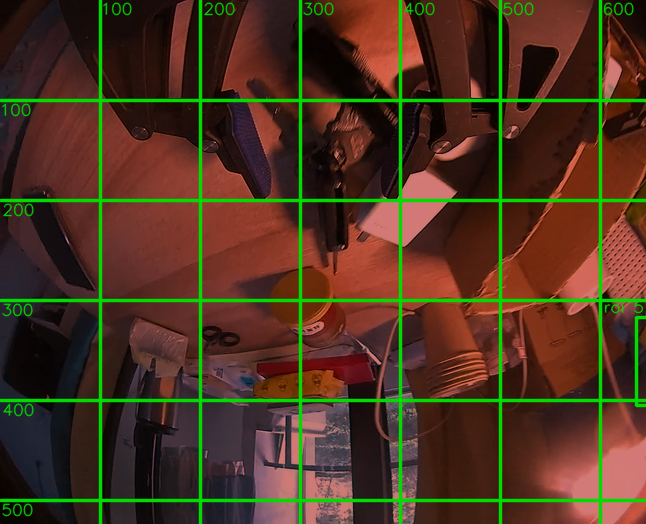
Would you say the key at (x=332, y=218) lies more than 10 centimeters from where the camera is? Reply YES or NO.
YES
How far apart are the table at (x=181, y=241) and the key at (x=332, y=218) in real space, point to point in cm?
14.2 centimeters
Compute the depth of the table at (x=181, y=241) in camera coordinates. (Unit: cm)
19.4 centimeters
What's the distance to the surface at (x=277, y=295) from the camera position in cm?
21.6 centimeters
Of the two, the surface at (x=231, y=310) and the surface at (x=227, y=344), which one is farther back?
The surface at (x=227, y=344)
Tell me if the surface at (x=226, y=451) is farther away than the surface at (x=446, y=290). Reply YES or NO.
YES
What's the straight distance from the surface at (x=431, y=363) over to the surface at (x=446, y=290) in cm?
8.7 centimeters
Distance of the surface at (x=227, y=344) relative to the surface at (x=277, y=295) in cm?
19.4 centimeters
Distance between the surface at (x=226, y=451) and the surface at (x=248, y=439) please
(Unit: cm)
25.1 centimeters
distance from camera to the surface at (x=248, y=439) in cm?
164.4 centimeters
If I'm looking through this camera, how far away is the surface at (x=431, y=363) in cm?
24.2 centimeters
